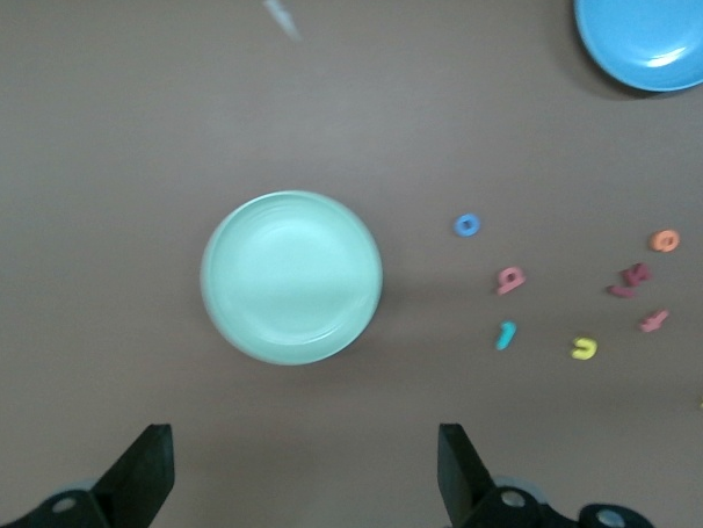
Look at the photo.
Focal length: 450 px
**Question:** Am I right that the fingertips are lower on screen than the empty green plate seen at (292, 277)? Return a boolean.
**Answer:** True.

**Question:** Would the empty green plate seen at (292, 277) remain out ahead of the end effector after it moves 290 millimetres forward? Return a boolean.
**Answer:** True

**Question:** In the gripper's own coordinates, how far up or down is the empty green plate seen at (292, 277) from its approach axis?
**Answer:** Up: 14 millimetres.

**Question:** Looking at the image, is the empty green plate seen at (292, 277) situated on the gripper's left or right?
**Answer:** Left.

